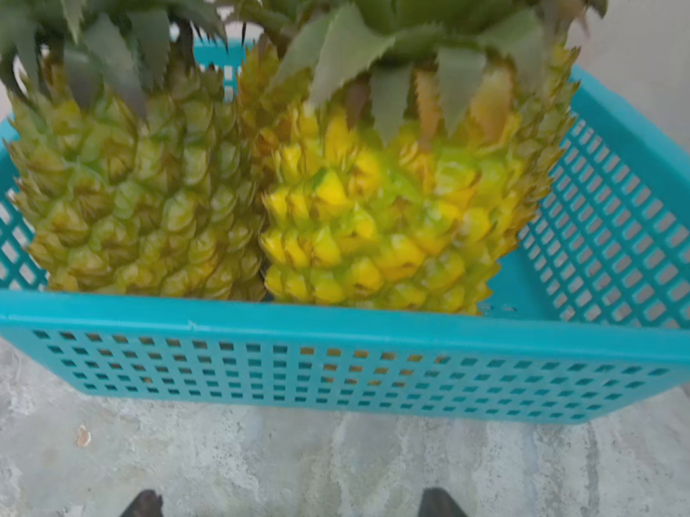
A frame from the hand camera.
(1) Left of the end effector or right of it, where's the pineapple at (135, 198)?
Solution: Left, that's it.
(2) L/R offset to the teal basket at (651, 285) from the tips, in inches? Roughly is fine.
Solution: Estimate: 7 in to the right.
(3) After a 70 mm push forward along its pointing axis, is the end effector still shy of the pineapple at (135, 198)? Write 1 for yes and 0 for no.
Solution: 1
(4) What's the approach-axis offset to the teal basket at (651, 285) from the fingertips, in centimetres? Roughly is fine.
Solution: About 13 cm, forward only.
